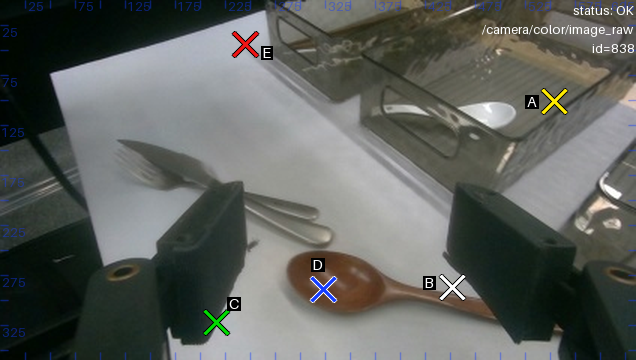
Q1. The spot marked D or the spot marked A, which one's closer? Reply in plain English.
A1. The spot marked D is closer.

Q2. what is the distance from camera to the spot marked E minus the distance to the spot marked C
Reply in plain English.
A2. The spot marked E sits 39.1 centimeters further back.

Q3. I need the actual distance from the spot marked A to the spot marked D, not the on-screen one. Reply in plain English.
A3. roughly 33.0 centimeters

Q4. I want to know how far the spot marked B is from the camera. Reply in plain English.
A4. Depth: 22.4 centimeters.

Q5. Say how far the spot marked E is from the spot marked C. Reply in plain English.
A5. My estimate is 46.0 centimeters.

